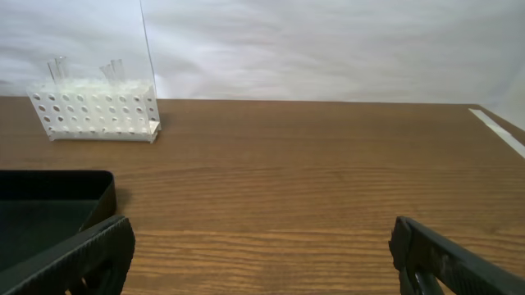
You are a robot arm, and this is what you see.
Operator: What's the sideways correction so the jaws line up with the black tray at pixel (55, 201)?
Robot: Left: 0.264 metres
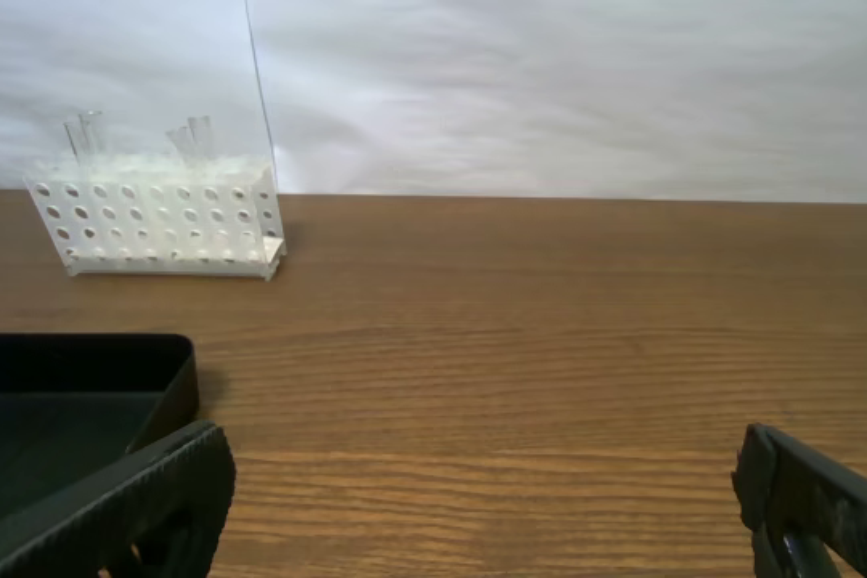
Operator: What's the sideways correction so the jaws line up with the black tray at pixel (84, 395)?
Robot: Left: 0.261 metres
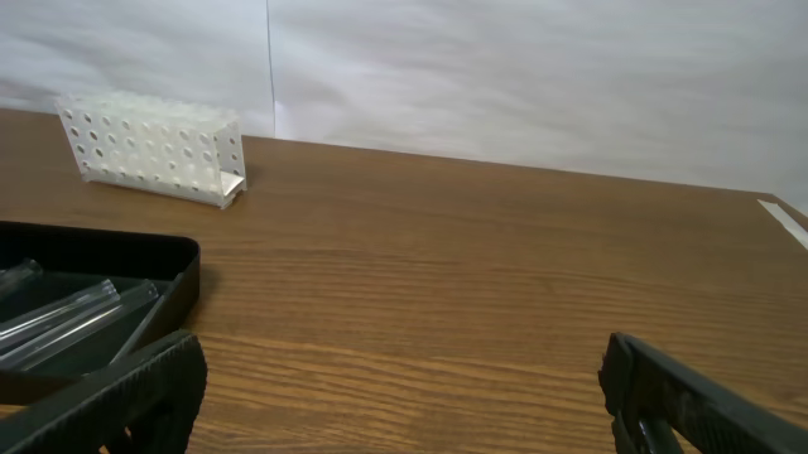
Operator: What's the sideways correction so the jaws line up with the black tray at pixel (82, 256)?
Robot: Left: 0.266 metres
